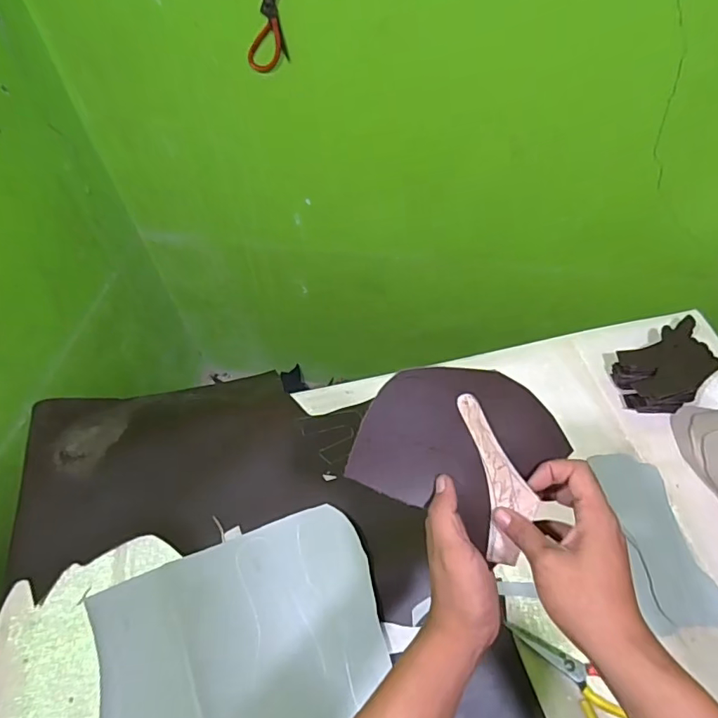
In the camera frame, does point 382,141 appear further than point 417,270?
No

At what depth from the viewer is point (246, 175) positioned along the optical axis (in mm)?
1053

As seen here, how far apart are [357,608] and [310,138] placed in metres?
0.83

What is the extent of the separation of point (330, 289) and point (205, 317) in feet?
1.34

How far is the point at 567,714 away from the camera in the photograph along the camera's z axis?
23.82 inches

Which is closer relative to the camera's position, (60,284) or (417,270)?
(60,284)

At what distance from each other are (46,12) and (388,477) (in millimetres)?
974

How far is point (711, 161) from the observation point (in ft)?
3.35

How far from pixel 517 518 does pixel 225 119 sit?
2.913 feet

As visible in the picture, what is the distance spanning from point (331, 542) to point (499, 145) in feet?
2.53

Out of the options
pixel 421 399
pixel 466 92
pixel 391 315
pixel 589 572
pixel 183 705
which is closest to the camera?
pixel 589 572

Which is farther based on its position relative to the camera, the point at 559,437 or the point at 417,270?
the point at 417,270

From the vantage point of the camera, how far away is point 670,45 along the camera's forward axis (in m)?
0.75

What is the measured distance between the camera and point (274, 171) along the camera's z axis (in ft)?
3.41

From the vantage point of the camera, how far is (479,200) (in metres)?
1.05

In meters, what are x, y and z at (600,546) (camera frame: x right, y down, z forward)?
(0.175, 0.136, 0.368)

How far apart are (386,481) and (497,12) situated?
0.81m

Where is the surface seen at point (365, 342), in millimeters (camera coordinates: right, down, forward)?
(20, -50, 1514)

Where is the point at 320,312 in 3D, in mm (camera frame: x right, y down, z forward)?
(-107, -130, 1427)

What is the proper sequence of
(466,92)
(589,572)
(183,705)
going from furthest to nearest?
(466,92) > (183,705) > (589,572)

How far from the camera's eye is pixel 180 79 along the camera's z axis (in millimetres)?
917

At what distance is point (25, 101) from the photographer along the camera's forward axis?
34.69 inches

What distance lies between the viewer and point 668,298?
3.918ft
